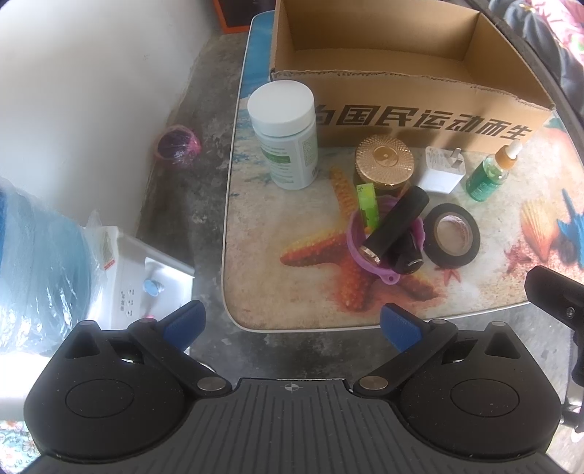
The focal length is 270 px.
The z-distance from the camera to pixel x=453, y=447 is 3.5 centimeters.
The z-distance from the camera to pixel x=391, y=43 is 31.4 centimeters.
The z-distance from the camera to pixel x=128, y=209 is 74.5 centimeters.
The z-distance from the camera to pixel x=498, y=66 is 23.1 centimeters.
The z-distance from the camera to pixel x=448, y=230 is 23.6 centimeters.
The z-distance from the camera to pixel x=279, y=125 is 17.6 centimeters.
